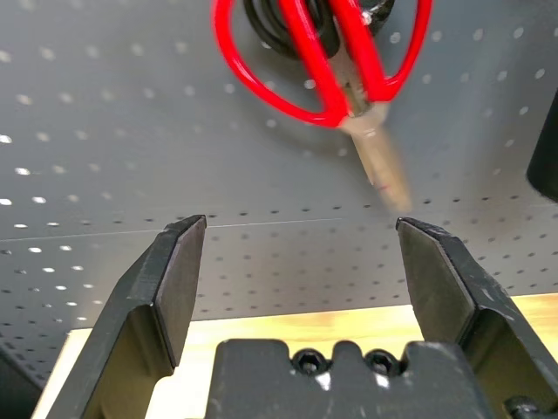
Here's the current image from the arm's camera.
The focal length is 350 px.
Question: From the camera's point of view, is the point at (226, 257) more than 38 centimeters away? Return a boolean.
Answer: false

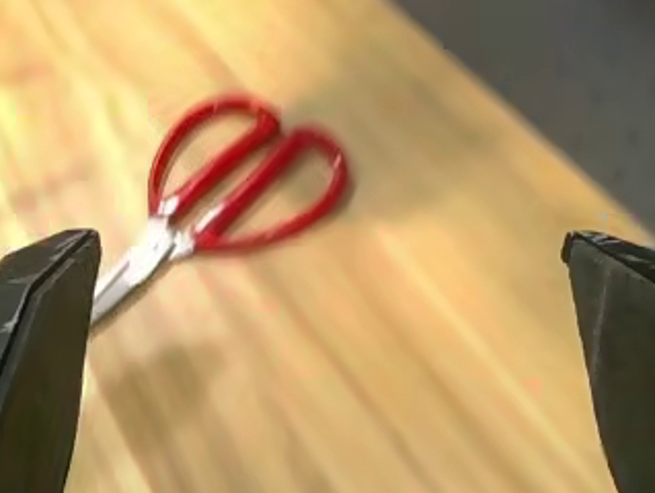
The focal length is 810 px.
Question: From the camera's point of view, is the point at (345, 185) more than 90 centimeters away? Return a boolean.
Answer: false

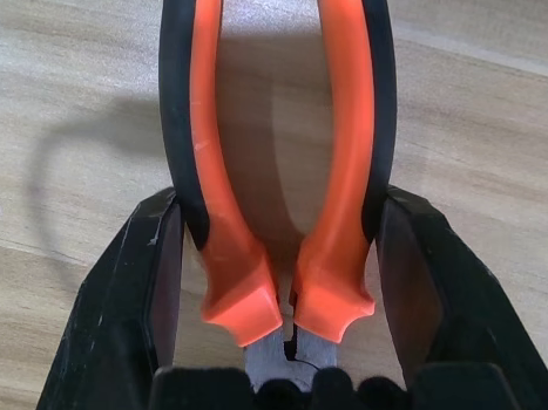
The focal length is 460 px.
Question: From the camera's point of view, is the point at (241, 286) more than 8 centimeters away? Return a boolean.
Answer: true

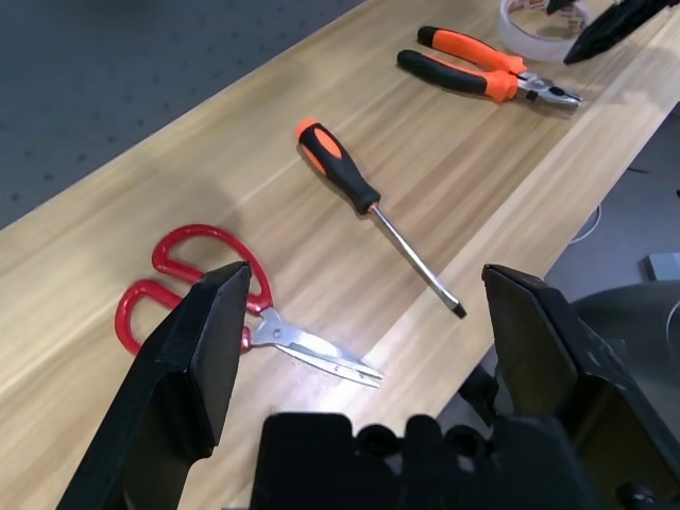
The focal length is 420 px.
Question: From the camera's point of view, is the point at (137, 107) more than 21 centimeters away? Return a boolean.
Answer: true

